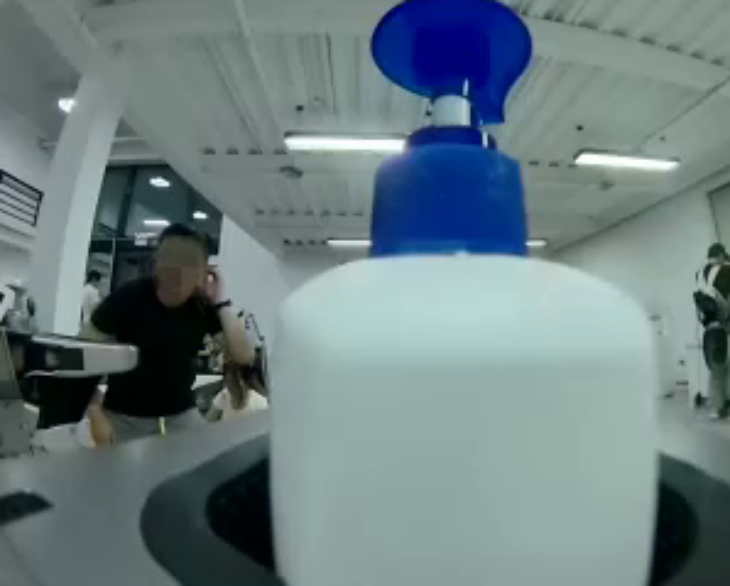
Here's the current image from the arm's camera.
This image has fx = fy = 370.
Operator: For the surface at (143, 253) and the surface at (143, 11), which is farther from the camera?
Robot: The surface at (143, 253)
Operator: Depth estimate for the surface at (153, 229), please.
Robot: 7.75 m
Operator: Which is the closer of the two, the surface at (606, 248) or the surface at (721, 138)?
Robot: The surface at (721, 138)
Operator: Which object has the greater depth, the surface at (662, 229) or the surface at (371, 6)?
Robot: The surface at (662, 229)
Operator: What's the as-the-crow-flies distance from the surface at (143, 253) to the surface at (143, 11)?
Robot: 7.01 m
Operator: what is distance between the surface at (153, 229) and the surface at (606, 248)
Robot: 8.92 m
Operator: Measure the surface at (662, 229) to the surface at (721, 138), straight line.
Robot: 1.69 m
